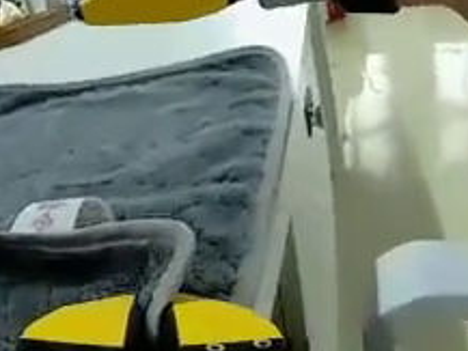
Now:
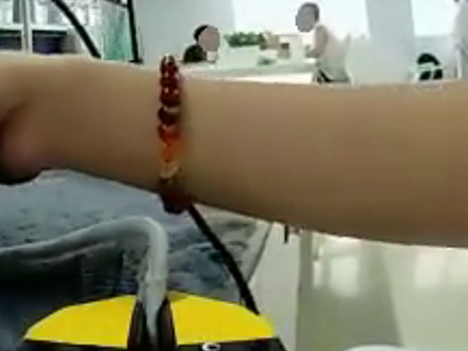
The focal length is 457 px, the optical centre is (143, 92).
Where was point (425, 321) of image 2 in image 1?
[461, 200]
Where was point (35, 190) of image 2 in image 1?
[36, 128]
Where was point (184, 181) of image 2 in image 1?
moved
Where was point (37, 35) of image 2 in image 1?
out of view
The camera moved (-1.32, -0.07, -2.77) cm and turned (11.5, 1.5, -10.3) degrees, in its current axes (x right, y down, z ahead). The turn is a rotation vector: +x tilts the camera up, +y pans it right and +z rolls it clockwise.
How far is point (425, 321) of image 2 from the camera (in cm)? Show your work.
In image 1: (461, 200)
Lens distortion: too large to triangulate
Depth by eye ≈ 124.7 cm
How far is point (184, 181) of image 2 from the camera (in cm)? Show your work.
In image 1: it moved, so can't triangulate
Depth by eye ≈ 19.1 cm
